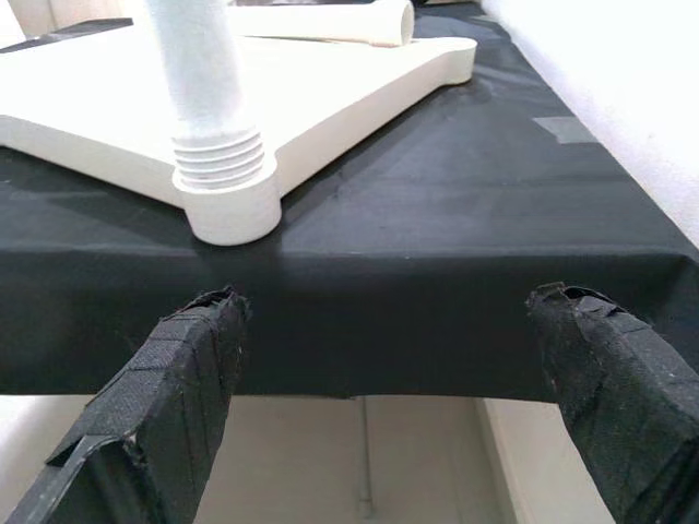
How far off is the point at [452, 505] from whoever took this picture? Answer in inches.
About 30.7 inches
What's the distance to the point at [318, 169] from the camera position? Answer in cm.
About 29.7 centimetres
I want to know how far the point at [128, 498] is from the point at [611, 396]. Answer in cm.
About 7.8 centimetres
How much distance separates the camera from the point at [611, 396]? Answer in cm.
About 7.5 centimetres
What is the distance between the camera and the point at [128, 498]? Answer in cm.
About 6.1 centimetres
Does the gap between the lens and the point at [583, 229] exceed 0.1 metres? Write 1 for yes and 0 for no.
1
